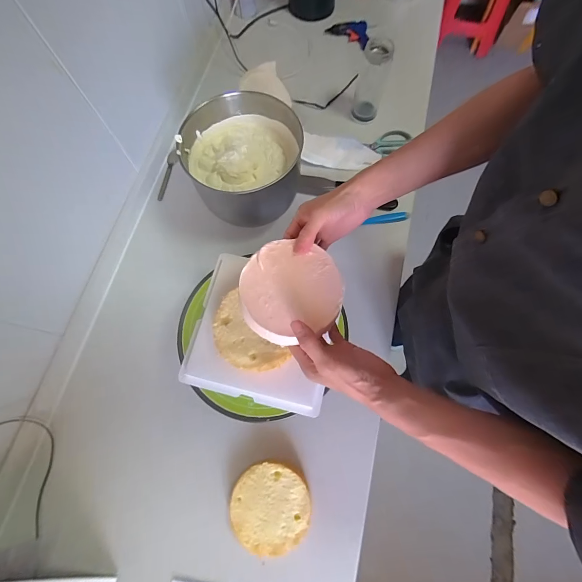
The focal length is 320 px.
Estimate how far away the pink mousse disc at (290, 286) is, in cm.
44.5
